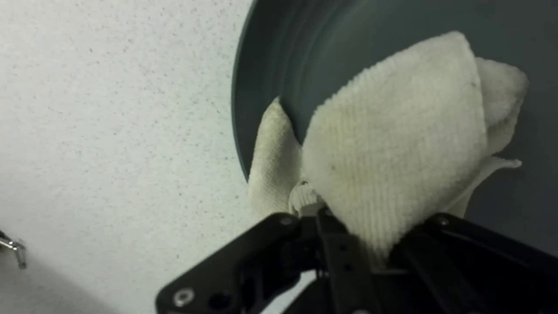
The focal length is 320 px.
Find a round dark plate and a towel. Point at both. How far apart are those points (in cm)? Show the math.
Round dark plate: pixel (312, 40), depth ~ 18.6 cm
Towel: pixel (409, 130), depth ~ 11.5 cm
Offset in the image plane ~ 6.5 cm
Depth offset = 18.6 - 11.5 = 7.1 cm
Total distance = sqrt(offset in the image plane**2 + depth offset**2) = sqrt(6.5**2 + 7.1**2) = 9.6 cm
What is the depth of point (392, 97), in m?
0.119
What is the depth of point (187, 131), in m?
0.252
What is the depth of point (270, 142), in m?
0.193
